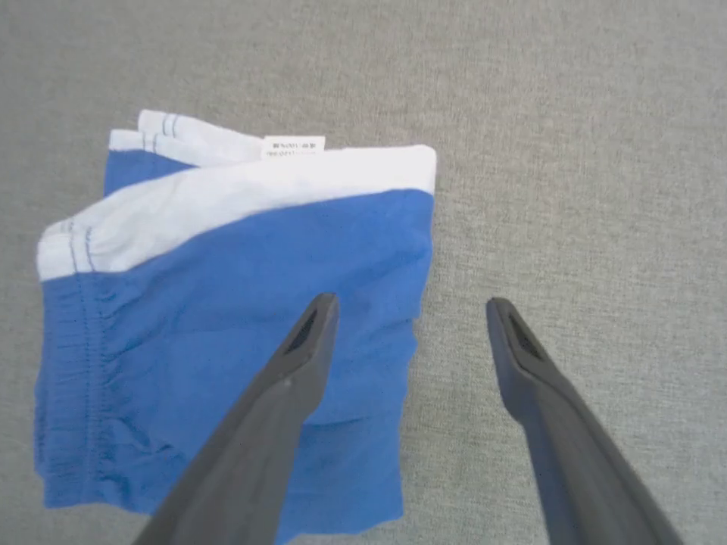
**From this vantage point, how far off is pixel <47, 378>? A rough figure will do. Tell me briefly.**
Pixel <47, 378> is at a depth of 14 cm.

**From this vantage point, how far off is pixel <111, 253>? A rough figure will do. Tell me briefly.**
Pixel <111, 253> is at a depth of 15 cm.

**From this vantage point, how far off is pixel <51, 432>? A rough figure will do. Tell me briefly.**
Pixel <51, 432> is at a depth of 14 cm.

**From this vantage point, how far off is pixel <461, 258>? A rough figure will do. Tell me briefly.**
Pixel <461, 258> is at a depth of 17 cm.

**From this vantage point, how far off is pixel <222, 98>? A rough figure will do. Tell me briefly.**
Pixel <222, 98> is at a depth of 20 cm.

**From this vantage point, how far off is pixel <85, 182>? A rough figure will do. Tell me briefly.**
Pixel <85, 182> is at a depth of 20 cm.

